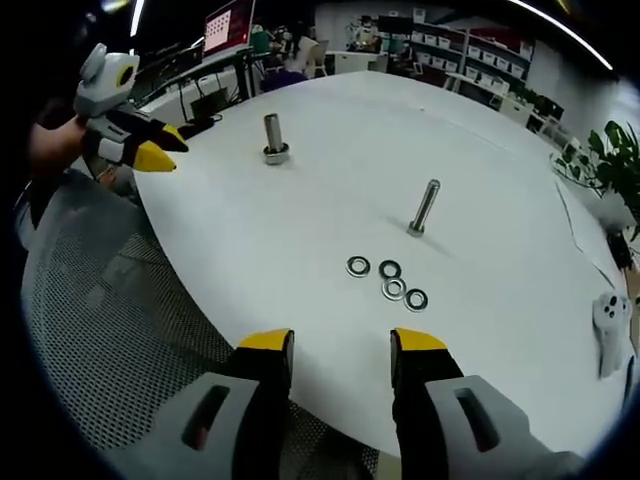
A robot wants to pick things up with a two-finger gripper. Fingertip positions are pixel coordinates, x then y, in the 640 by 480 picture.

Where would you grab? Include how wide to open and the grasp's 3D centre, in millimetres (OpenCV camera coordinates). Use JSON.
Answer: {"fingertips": [[408, 196], [441, 222]], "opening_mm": 39, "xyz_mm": [81, -27, 172]}

